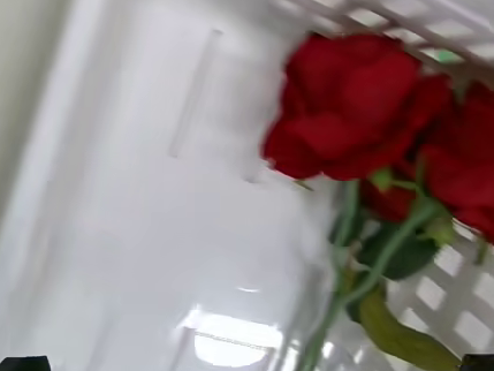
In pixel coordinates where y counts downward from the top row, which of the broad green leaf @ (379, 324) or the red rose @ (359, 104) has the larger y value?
The broad green leaf
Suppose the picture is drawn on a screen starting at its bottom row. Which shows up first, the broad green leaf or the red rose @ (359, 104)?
The broad green leaf
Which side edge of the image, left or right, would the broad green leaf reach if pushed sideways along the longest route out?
Left
